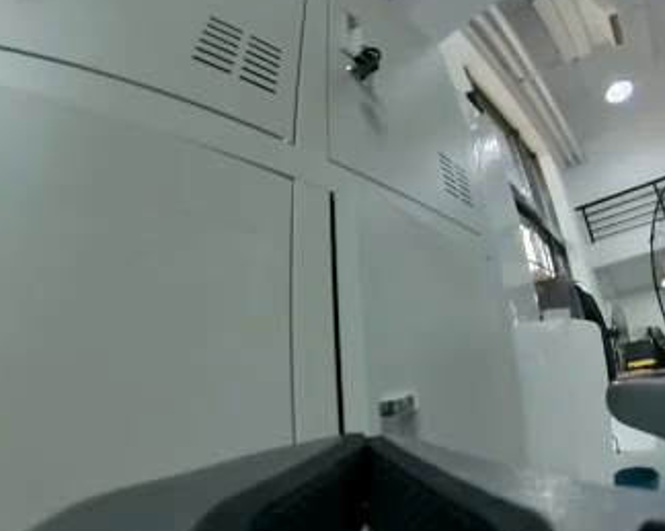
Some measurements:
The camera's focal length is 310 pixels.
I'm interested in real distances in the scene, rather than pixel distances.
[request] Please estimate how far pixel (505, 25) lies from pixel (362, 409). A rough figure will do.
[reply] 182 in
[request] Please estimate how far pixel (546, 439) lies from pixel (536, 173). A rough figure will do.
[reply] 220 in
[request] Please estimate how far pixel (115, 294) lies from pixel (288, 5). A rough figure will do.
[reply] 13 in
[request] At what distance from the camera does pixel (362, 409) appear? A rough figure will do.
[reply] 7 in
